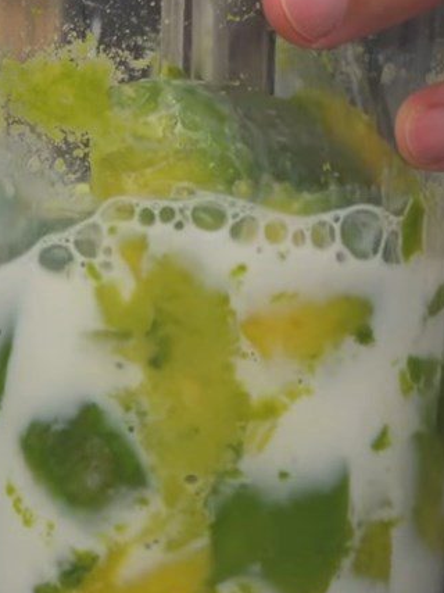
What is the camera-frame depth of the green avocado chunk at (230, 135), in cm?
54.8
